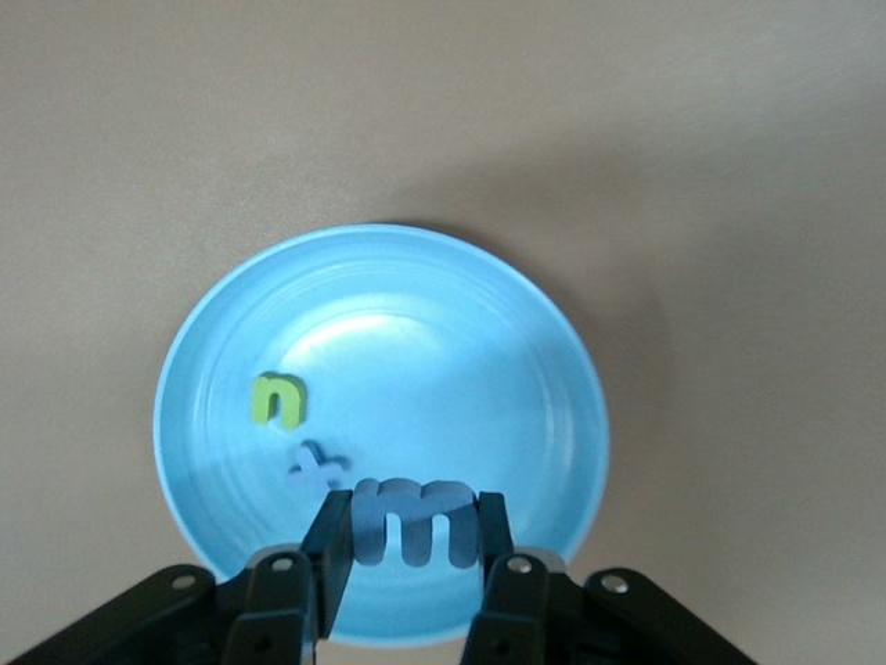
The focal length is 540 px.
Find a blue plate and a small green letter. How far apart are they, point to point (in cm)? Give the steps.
Blue plate: at (438, 367), depth ≈ 25.0 cm
Small green letter: at (278, 394), depth ≈ 24.5 cm
Difference in the image plane ≈ 7.4 cm
Depth difference = 25.0 − 24.5 = 0.5 cm
Straight-line distance = √(difference in the image plane² + depth difference²) = √(7.4² + 0.5²) = 7.4 cm
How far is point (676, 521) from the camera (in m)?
0.27
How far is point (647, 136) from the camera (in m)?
0.23
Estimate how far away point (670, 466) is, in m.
0.27
